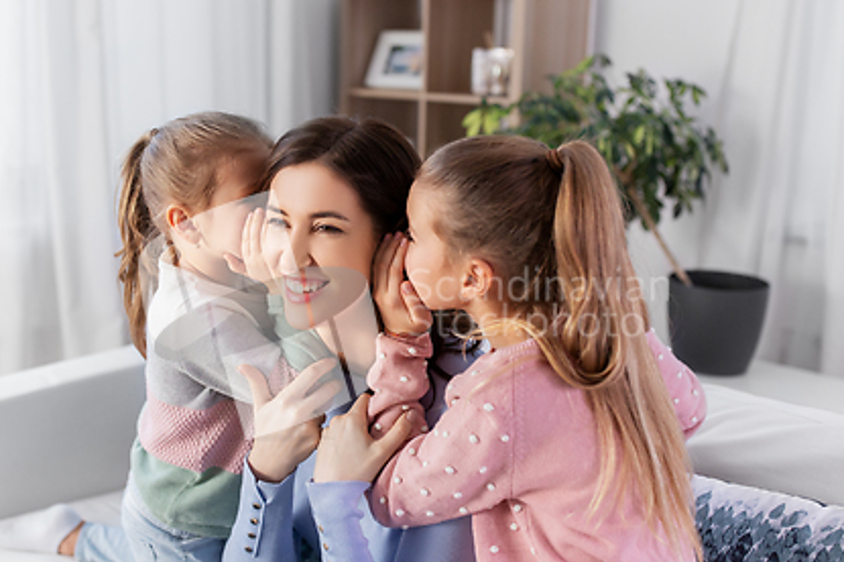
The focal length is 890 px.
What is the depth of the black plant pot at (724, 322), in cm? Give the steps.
Opposite edges: (718, 271), (718, 375)
True size ~ 26.8 cm
Size in pixels = 375 - 271 = 104 px
Depth = focal length * true size / size in pixels = 890 * 26.8 / 104 = 229.3 cm
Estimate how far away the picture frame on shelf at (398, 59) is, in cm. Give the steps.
Opposite edges: (394, 30), (394, 87)
True size ~ 19.4 cm
Size in pixels = 87 - 30 = 57 px
Depth = focal length * true size / size in pixels = 890 * 19.4 / 57 = 302.9 cm
